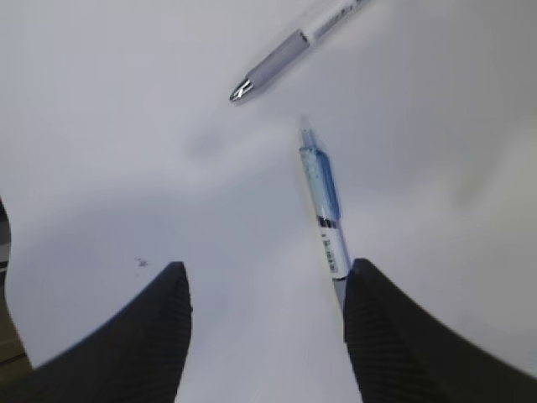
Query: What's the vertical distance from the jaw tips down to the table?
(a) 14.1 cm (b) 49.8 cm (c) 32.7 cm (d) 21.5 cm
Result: a
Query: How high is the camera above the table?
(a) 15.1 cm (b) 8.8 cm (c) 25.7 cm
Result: c
